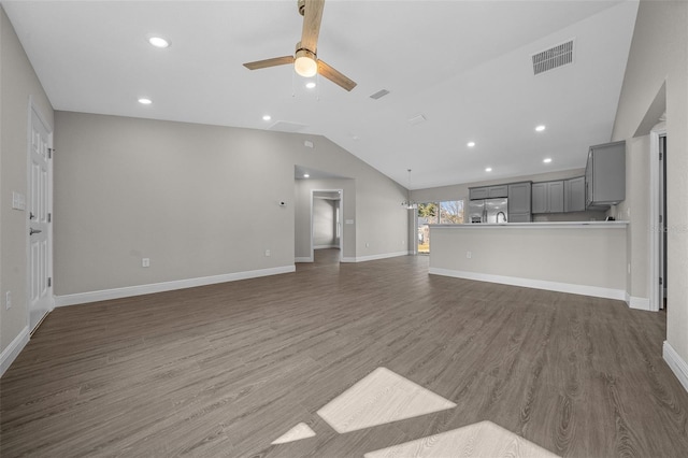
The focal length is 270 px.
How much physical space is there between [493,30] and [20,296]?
516cm

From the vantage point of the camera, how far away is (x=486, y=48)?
3.22 m

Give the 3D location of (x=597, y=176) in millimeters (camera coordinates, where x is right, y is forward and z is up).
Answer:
(3481, 3729, 717)

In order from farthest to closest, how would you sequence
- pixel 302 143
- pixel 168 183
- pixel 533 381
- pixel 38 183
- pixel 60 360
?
pixel 302 143, pixel 168 183, pixel 38 183, pixel 60 360, pixel 533 381

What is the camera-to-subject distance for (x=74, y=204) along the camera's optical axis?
3721 mm

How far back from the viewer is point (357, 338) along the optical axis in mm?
2428

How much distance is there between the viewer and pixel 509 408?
1.48 metres

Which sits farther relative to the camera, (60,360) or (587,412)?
(60,360)

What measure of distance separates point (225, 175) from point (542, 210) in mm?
7681

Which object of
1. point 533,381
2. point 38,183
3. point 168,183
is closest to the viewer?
point 533,381

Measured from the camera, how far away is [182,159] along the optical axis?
457cm

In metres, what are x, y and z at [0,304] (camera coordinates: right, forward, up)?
(-2.45, 1.94, -0.54)

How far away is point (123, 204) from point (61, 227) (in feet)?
2.37

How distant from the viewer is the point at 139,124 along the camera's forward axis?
4195 mm

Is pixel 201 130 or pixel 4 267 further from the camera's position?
pixel 201 130

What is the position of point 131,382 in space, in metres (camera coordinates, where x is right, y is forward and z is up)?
(-1.39, 1.77, -1.00)

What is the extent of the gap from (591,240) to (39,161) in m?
7.13

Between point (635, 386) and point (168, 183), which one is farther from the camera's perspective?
point (168, 183)

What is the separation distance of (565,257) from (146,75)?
6169mm

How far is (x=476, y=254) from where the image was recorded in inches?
201

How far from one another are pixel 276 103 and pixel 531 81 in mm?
3890

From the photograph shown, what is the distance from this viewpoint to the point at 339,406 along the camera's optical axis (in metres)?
1.50

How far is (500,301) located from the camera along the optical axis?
3.58m
